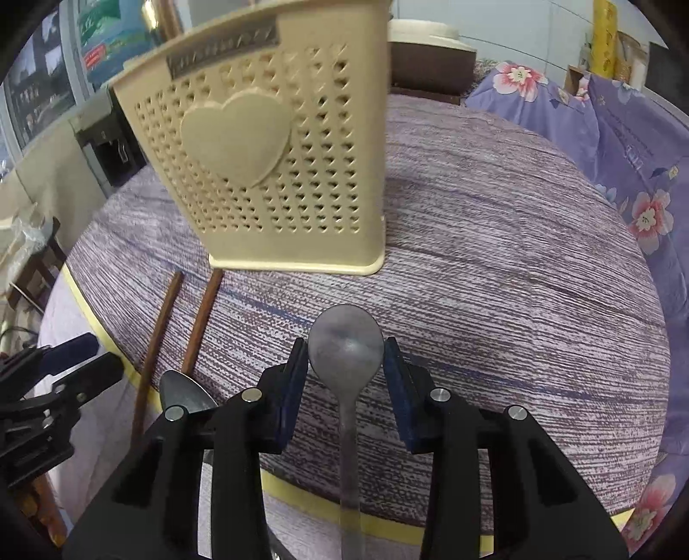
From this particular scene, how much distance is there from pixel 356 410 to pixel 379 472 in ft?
0.113

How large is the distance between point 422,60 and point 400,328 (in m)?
0.588

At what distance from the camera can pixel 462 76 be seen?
17.06 inches

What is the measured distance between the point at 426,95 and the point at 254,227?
57.4cm

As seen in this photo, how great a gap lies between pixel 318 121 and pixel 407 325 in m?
0.113

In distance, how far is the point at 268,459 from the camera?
10.5 centimetres

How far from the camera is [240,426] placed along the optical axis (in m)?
0.061

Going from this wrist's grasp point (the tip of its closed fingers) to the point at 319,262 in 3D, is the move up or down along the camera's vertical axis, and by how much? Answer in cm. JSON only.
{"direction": "up", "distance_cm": 4.7}

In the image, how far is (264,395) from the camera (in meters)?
0.077

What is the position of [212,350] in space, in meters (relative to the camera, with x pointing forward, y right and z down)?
(0.144, -0.082, 0.045)

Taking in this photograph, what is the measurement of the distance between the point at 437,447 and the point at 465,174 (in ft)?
0.829

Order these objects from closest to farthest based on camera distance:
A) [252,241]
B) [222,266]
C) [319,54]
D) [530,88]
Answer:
[319,54]
[252,241]
[222,266]
[530,88]

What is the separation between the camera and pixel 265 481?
0.320 feet

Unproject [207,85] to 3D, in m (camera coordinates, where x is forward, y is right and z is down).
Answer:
(0.076, -0.057, -0.079)

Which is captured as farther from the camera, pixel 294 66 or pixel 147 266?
pixel 147 266

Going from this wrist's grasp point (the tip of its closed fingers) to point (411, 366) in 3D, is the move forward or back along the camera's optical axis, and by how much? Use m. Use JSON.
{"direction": "back", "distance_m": 0.035}

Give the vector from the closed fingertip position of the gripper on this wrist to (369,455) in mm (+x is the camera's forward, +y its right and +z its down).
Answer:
(-25, 10, 48)

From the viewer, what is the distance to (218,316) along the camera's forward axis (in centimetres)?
15.8

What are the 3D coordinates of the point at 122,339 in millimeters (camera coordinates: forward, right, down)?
(149, -175, 48)

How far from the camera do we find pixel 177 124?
91 millimetres

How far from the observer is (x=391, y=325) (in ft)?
0.480

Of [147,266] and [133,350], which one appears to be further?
[147,266]

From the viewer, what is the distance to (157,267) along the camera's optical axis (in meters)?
0.192

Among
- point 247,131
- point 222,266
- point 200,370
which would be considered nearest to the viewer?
point 247,131

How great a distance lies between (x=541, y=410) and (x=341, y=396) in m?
0.112

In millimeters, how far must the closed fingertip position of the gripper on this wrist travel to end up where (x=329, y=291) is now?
46

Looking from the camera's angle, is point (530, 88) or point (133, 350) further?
point (530, 88)
